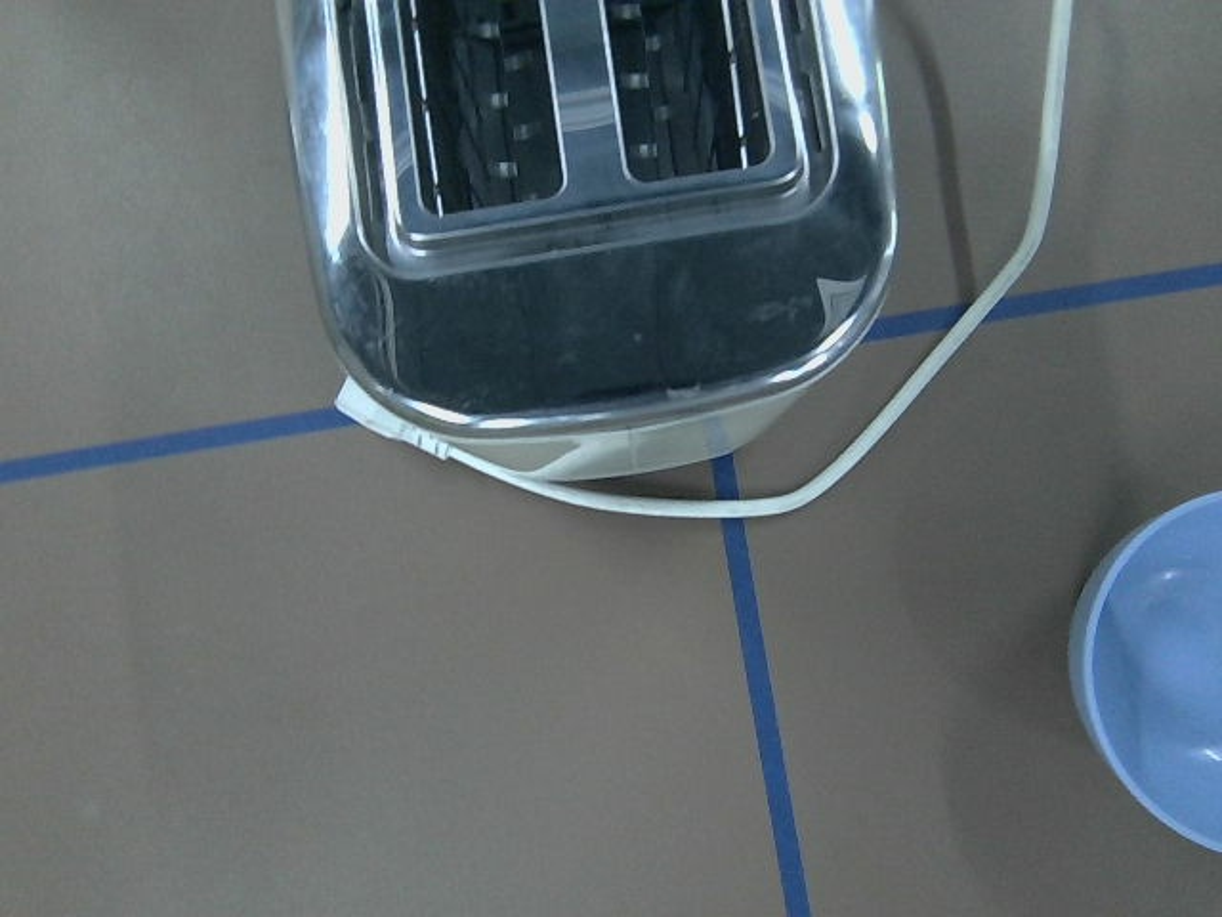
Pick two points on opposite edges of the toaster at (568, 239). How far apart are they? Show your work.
Physical span ≈ 15.1 cm
Opposite edges: (308, 239), (894, 239)
Span in the image = 894 - 308 = 586 px
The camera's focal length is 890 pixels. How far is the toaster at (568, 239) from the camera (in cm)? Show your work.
Depth = focal length · physical span / span in the image = 890 · 15.1 / 586 = 22.9 cm
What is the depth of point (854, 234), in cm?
22.4
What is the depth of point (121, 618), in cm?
41.1
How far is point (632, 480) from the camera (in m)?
0.403
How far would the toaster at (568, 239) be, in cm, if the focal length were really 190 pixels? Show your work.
Depth = focal length · physical span / span in the image = 190 · 15.1 / 586 = 4.9 cm
